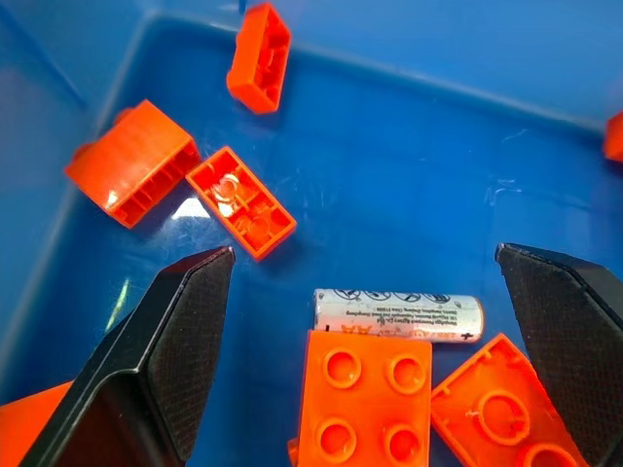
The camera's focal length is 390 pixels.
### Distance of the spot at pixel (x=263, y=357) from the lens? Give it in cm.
12.0

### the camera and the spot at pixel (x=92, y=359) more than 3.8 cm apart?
Yes.

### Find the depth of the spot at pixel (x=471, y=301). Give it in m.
0.125

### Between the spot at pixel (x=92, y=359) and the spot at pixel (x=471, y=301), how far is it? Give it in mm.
110

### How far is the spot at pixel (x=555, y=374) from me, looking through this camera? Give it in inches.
3.1

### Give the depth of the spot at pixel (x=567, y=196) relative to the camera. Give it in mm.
152

